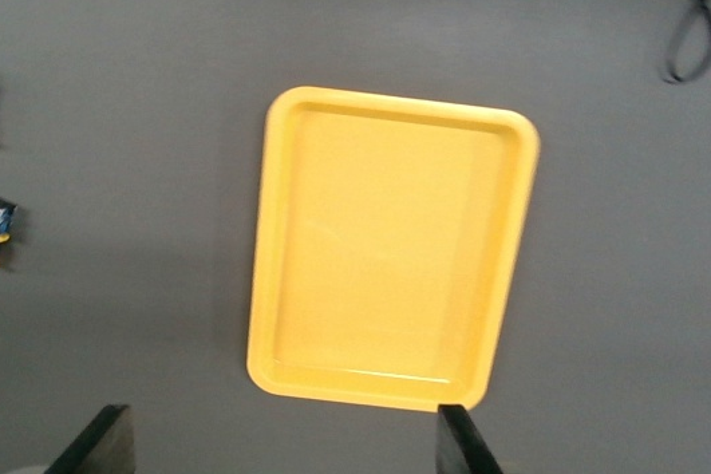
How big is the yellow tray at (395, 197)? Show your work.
Actual size ≈ 33.2 cm
Opposite edges: (370, 403), (406, 99)
Apparent size = √((406 - 370)² + (403 - 99)²) = 306 px
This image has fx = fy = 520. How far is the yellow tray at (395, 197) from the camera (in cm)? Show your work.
Depth = focal length × actual size / apparent size = 520 × 33.2 / 306 = 56.4 cm
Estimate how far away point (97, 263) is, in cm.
57.8
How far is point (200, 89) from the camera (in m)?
0.53
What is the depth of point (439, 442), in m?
0.15
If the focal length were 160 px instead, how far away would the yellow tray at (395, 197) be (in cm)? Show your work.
Depth = focal length × actual size / apparent size = 160 × 33.2 / 306 = 17.4 cm
